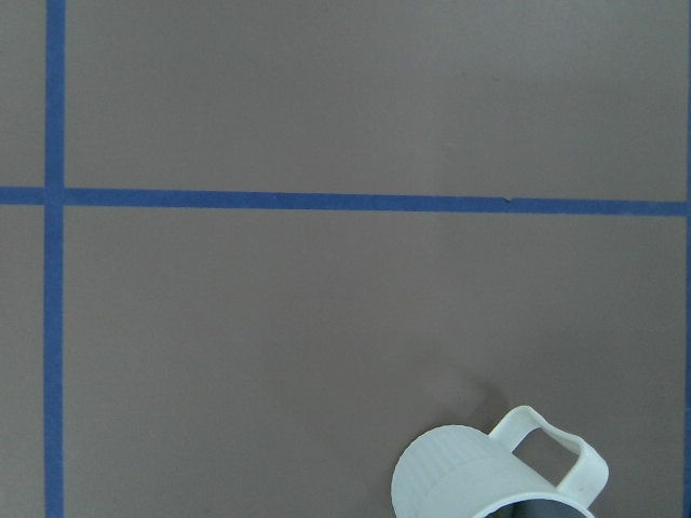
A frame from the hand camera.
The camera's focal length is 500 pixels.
Relative to the camera, is the spot at pixel column 116, row 399 nearer than the spot at pixel column 619, row 153?
yes
I'd like the distance from the camera to the spot at pixel column 406, row 166. [cm] No need to be exact.
31
the depth at the spot at pixel column 500, row 186? [cm] No need to be exact.
32
I'd like the distance from the camera to the spot at pixel column 425, row 304. [cm] No need to be exact.
31
